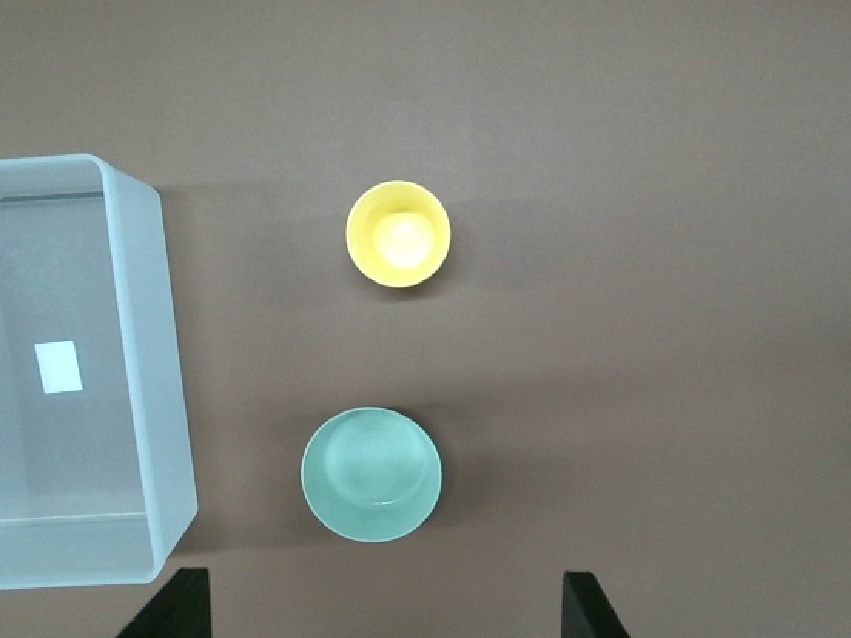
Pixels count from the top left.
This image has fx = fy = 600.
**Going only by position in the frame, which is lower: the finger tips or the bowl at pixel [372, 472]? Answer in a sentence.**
The finger tips are lower in the frame.

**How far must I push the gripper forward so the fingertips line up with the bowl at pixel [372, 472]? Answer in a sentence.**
Looking down the gripper's axis, the fingertips are behind the bowl at pixel [372, 472] by 15.2 in.

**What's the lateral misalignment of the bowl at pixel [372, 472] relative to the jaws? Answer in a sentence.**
The side offset from the fingertips to the bowl at pixel [372, 472] works out to 1.6 in to the left.

